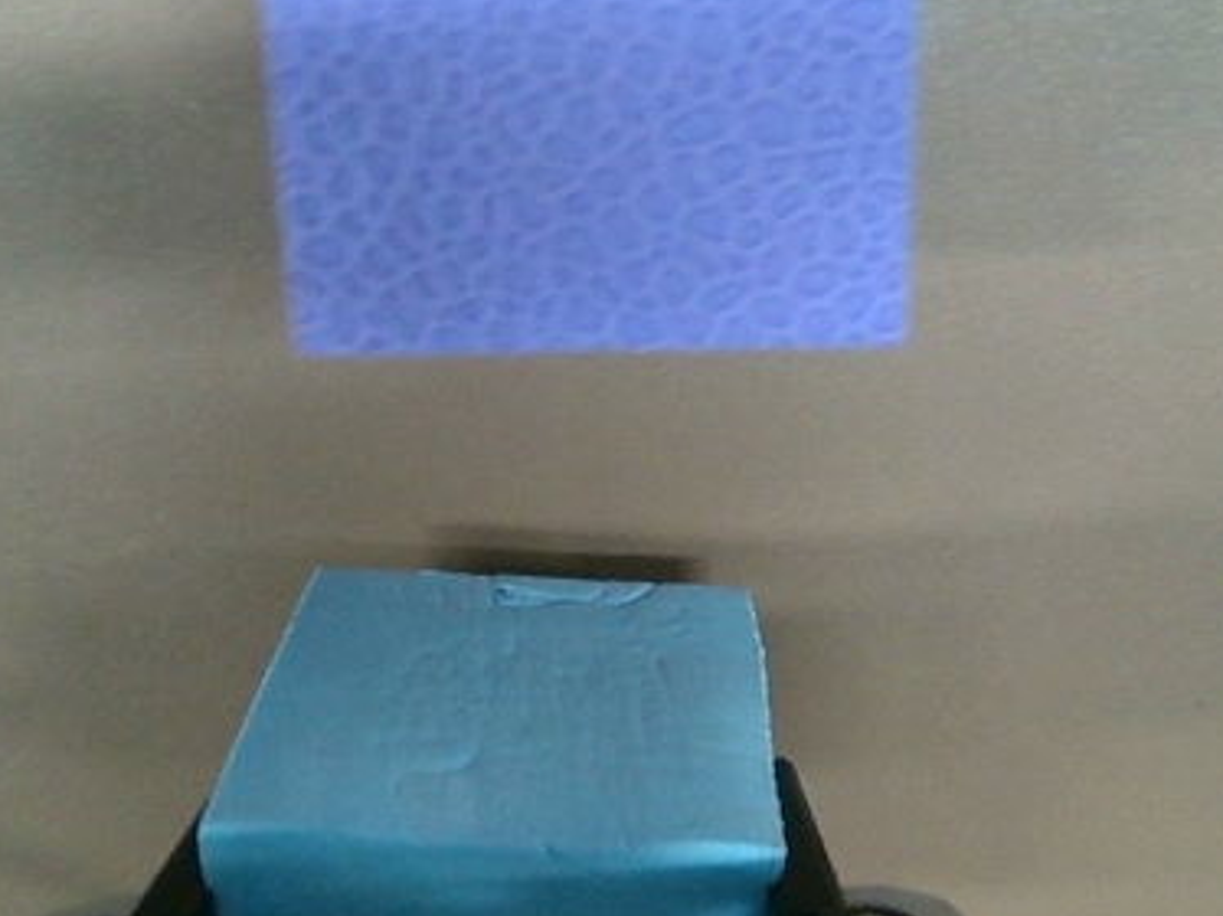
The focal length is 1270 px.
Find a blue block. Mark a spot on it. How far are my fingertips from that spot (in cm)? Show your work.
Where the fingertips would meet: at (513, 842), depth ≈ 16.4 cm
Blue block: at (492, 842), depth ≈ 12.1 cm
Ahead = object depth − fingertip depth = 12.1 − 16.4 = -4.3 cm
Right of the fingertips ≈ 0.1 cm
Down from the fingertips ≈ -1.5 cm
Straight-line distance = √(ahead² + right² + down²) = √((-4.3)² + 0.1² + (-1.5)²) = 4.6 cm
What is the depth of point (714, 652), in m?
0.156
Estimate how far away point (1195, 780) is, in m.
0.198
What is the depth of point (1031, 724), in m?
0.196
